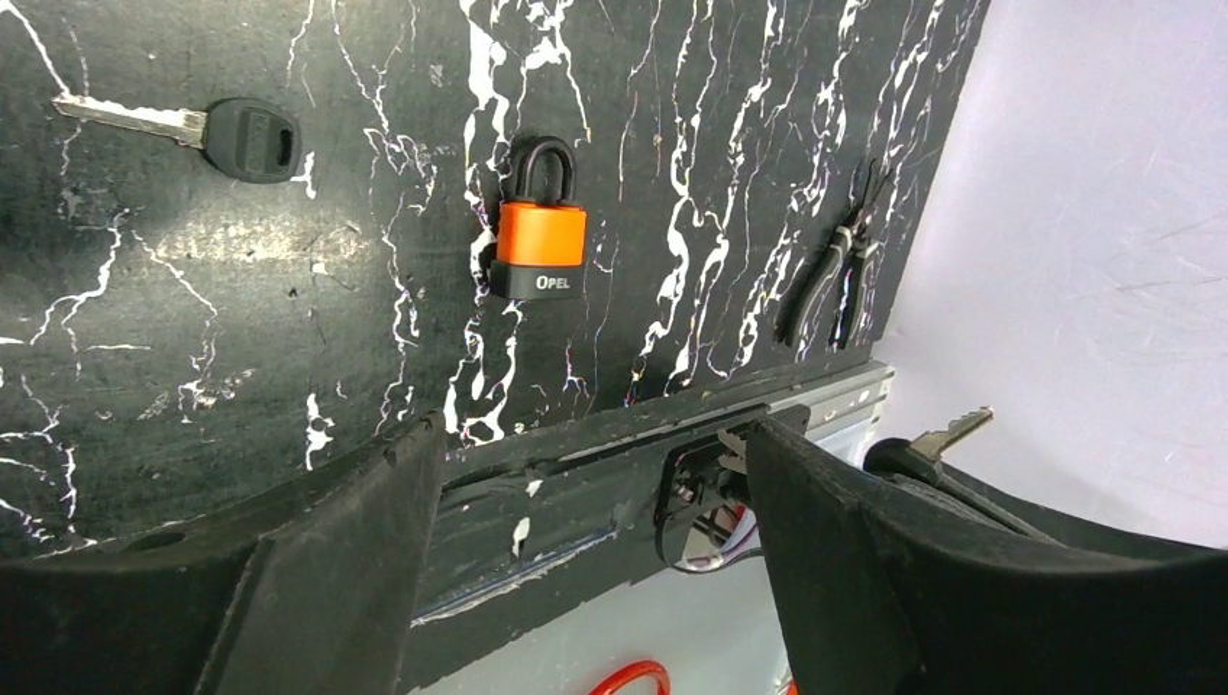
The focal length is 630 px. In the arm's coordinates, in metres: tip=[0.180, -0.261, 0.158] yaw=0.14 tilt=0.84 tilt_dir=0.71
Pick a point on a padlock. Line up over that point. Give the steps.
Padlock: pixel (539, 257)
Spot straight below the gripper: (341, 277)
Gap right in the picture ≈ 0.079 m
Gap up in the picture ≈ -0.003 m
Picture right, in the arm's axes = (cos(yaw), sin(yaw)) = (cos(0.14), sin(0.14)) = (0.990, 0.140)
Picture up, in the arm's axes = (-sin(yaw), cos(yaw)) = (-0.140, 0.990)
Move = gap right × picture right + gap up × picture up = 0.079 × (0.990, 0.140) + (-0.003) × (-0.140, 0.990) = (0.079, 0.008) m
Goal = tip + move = (0.180, -0.261) + (0.079, 0.008) = (0.259, -0.253) m
Length of the move = √(0.079² + 0.008²) = 0.079 m
Lined up to begin with (within 0.02 m)? 0.079 ≥ 0.02, so no
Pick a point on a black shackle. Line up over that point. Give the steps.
Black shackle: pixel (548, 145)
Spot straight below the gripper: (341, 277)
Gap right in the picture ≈ 0.094 m
Gap up in the picture ≈ 0.042 m
Picture right, in the arm's axes = (cos(yaw), sin(yaw)) = (cos(0.14), sin(0.14)) = (0.990, 0.140)
Picture up, in the arm's axes = (-sin(yaw), cos(yaw)) = (-0.140, 0.990)
Move = gap right × picture right + gap up × picture up = 0.094 × (0.990, 0.140) + 0.042 × (-0.140, 0.990) = (0.087, 0.055) m
Goal = tip + move = (0.180, -0.261) + (0.087, 0.055) = (0.267, -0.206) m
Length of the move = √(0.087² + 0.055²) = 0.103 m
Lined up to begin with (within 0.02 m)? 0.103 ≥ 0.02, so no
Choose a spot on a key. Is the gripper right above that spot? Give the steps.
Key: pixel (245, 133)
Spot straight below the gripper: (341, 277)
Gap right in the picture ≈ -0.024 m
Gap up in the picture ≈ 0.057 m
Picture right, in the arm's axes = (cos(yaw), sin(yaw)) = (cos(0.14), sin(0.14)) = (0.990, 0.140)
Picture up, in the arm's axes = (-sin(yaw), cos(yaw)) = (-0.140, 0.990)
Move = gap right × picture right + gap up × picture up = -0.024 × (0.990, 0.140) + 0.057 × (-0.140, 0.990) = (-0.032, 0.053) m
Goal = tip + move = (0.180, -0.261) + (-0.032, 0.053) = (0.148, -0.208) m
Length of the move = √((-0.032)² + 0.053²) = 0.062 m
Lined up (within 0.02 m)? 0.062 ≥ 0.02, so no
